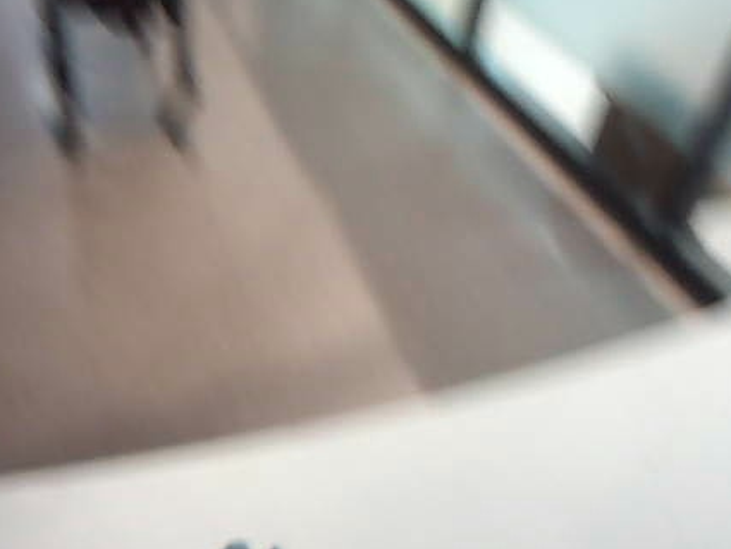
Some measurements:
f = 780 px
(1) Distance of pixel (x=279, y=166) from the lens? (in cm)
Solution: Roughly 170.5 centimetres
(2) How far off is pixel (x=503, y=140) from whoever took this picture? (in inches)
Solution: Roughly 75.9 inches
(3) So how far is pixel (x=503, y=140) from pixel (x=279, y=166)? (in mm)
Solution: Roughly 578 millimetres
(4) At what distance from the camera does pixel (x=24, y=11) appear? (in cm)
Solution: Roughly 202.2 centimetres
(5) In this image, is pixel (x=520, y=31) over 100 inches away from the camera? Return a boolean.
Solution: False
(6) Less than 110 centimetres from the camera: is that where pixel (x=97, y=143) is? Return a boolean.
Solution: False
